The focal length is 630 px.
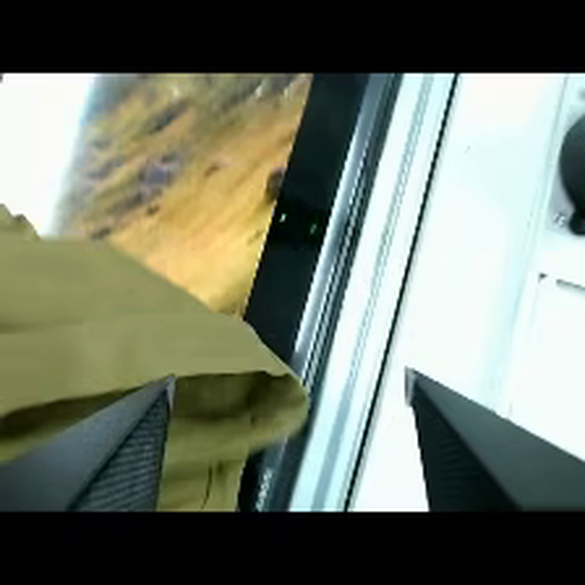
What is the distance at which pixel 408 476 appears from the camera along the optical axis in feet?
1.35

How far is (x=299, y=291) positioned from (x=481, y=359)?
130 millimetres

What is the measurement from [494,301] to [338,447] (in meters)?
0.14

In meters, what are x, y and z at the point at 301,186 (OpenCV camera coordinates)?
(0.019, -0.077, 0.416)

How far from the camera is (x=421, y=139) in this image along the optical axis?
1.385 feet

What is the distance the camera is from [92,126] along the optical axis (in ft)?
1.33

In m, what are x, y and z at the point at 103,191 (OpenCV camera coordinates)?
(-0.109, -0.071, 0.404)

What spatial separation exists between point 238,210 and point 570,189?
0.729ft

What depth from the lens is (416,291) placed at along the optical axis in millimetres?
418

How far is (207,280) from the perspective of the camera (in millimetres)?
406

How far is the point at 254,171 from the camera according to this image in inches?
16.23

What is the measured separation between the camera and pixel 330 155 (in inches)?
16.47

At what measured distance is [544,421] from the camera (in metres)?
0.42

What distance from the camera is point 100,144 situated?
405 millimetres

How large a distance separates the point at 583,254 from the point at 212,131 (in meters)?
0.26

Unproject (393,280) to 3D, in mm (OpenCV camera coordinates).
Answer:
(80, -15, 418)

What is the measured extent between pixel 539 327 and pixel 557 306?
0.063 ft

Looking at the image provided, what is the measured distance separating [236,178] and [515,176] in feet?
0.62
